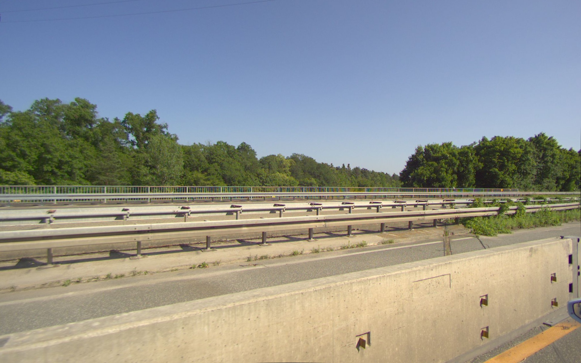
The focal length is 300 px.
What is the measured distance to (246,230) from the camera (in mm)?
6514

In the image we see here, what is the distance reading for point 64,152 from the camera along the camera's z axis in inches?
1566

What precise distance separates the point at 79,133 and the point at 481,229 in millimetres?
62809

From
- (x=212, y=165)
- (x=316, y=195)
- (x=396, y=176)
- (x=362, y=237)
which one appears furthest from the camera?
(x=212, y=165)

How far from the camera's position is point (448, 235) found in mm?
8936

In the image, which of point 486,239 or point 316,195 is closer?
point 486,239

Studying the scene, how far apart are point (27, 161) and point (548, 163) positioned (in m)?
79.5

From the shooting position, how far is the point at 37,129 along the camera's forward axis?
133 ft

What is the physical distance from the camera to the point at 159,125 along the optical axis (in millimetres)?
70831

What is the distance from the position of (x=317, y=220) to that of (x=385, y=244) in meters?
1.87

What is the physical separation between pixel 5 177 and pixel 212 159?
142 feet

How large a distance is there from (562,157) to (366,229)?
234ft

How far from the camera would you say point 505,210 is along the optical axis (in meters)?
12.3

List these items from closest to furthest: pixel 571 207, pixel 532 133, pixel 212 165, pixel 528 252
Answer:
pixel 528 252 → pixel 571 207 → pixel 532 133 → pixel 212 165

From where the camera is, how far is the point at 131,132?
217 ft

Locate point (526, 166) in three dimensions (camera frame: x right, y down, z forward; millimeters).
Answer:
(39249, -2780, 50036)

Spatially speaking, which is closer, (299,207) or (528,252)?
(528,252)

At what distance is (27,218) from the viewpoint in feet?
20.0

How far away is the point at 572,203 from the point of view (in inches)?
661

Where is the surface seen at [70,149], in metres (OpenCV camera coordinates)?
(-30.28, -4.45, 40.65)

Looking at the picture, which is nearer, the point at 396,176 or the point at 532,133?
the point at 396,176

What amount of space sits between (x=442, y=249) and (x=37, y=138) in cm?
4889

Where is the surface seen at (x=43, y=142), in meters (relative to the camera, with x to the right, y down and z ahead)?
(-31.74, -5.01, 37.97)
